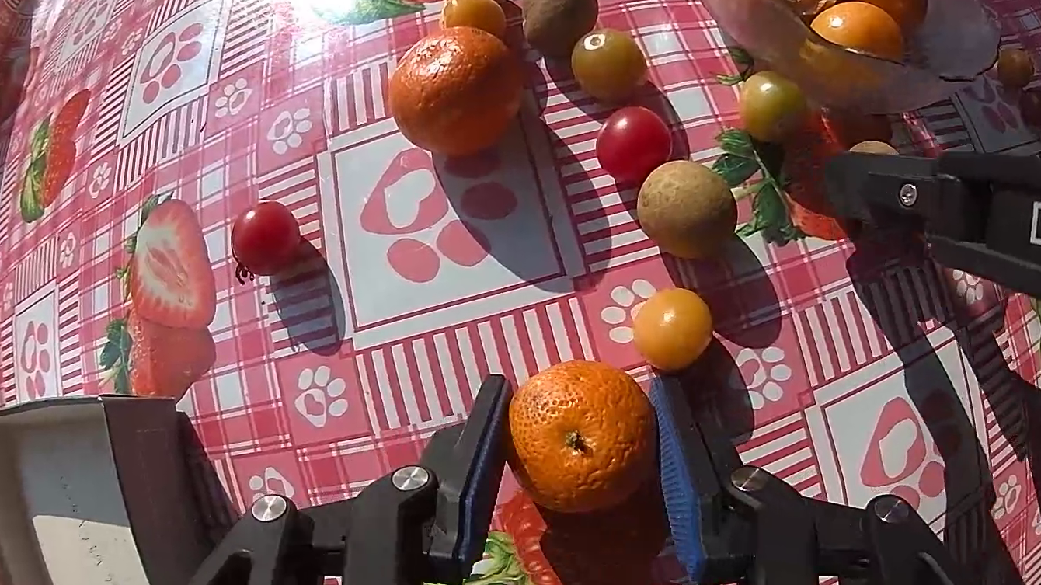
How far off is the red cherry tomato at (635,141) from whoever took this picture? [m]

0.13 m

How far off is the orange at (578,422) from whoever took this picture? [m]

0.10 m

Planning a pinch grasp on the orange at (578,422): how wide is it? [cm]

3 cm

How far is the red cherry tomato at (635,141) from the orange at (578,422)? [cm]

7 cm

